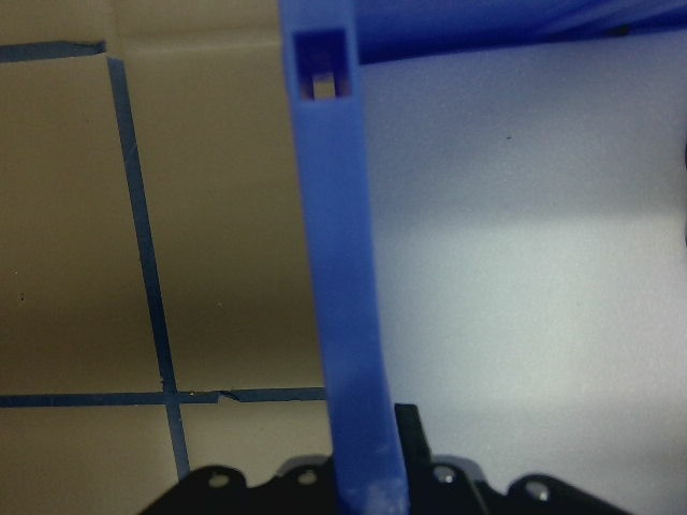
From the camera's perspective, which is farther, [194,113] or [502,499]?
[194,113]

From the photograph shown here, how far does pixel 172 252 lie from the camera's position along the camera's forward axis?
1.098 feet

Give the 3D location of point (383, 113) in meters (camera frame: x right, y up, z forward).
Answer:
(0.015, 0.059, 0.203)

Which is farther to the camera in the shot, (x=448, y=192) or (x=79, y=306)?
(x=79, y=306)

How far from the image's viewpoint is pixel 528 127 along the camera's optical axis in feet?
0.67

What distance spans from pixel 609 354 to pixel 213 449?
28.1cm

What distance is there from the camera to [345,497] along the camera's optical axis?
0.10 meters

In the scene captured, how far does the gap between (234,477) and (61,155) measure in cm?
29.0

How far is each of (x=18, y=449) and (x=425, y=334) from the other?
34.4cm

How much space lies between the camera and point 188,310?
0.34m

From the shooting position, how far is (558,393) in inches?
9.20

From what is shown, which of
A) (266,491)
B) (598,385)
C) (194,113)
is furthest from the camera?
(194,113)

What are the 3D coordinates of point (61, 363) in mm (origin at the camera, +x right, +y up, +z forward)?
(-207, -77, 359)

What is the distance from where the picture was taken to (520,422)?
23.8cm

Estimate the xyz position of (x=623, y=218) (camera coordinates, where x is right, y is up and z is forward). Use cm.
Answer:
(11.7, 1.6, 21.1)

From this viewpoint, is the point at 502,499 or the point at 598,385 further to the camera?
the point at 598,385

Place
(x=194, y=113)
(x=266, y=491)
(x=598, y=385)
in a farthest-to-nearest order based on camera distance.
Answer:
(x=194, y=113), (x=598, y=385), (x=266, y=491)

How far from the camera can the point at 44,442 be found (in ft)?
1.24

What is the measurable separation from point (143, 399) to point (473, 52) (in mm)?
320

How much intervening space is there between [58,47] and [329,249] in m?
0.31

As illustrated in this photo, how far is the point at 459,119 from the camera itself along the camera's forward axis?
0.20 metres

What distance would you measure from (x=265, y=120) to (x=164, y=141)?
0.07m

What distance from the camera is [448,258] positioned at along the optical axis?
0.719ft
